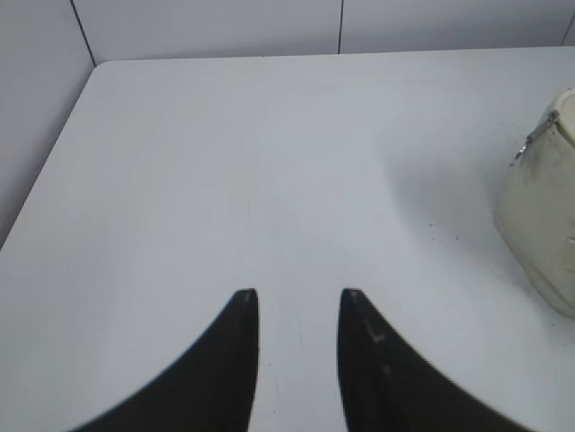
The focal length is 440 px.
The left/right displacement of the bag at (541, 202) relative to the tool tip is 8 in right.
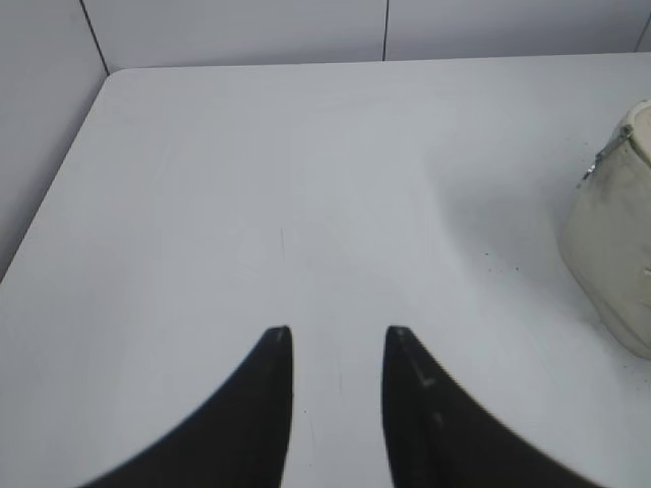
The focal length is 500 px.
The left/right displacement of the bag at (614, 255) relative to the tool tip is 8 in right.
